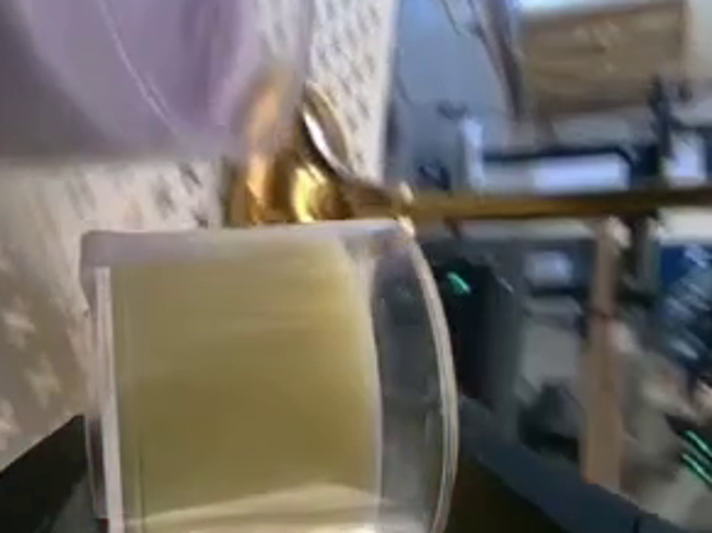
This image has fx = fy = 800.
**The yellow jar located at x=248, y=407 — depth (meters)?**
About 0.09 meters.

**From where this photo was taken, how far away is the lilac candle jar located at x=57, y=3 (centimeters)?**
About 8 centimeters.

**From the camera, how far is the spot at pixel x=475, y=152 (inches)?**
About 155 inches.

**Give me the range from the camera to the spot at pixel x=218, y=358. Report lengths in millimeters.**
About 94 millimeters.

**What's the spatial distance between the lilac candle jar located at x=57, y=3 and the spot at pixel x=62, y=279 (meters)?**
About 0.06 meters.

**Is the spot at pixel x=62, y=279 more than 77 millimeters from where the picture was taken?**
Yes.

